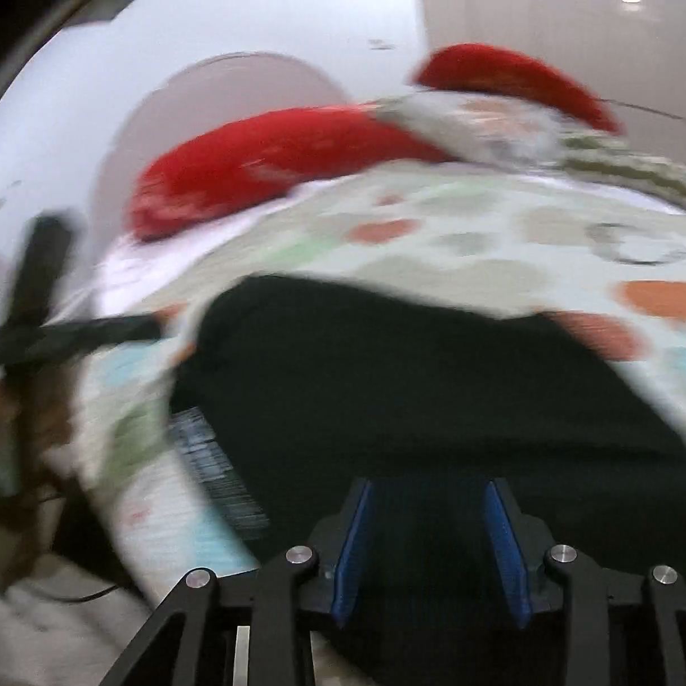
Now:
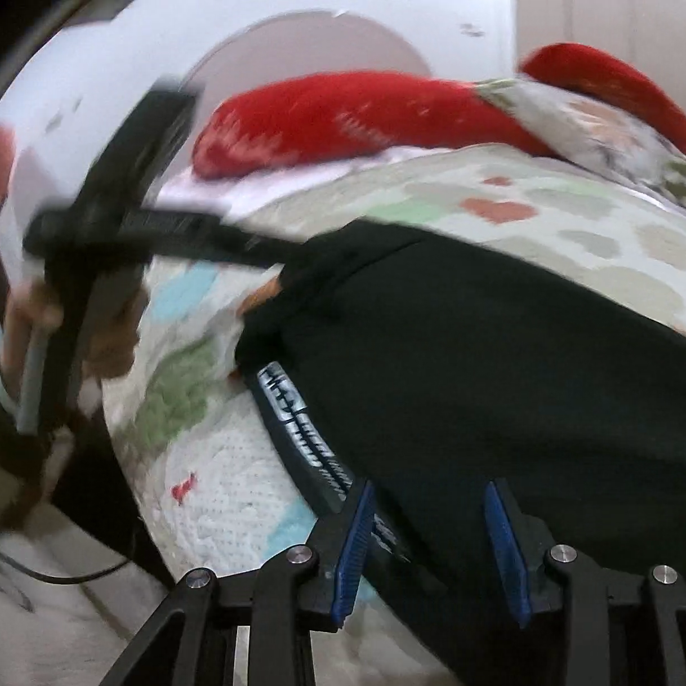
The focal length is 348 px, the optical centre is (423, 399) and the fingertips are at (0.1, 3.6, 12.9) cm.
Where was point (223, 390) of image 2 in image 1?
[165, 435]
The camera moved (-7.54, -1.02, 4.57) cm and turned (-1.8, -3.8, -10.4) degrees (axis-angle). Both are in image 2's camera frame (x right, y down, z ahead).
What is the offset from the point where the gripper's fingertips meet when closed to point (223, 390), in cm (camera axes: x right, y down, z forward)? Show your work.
Match in image 1: (165, 435)
Lens distortion: too large to triangulate
Depth by eye ~ 20.2 cm
Right of the camera ~ -13.2 cm
Down from the camera ~ -0.6 cm
From the fingertips = (right, down, depth) - fingertips = (-13.2, -0.6, 20.2) - (0.1, 3.6, 12.9) = (-13.3, -4.2, 7.3) cm
Would closing now pinch that exact spot? no
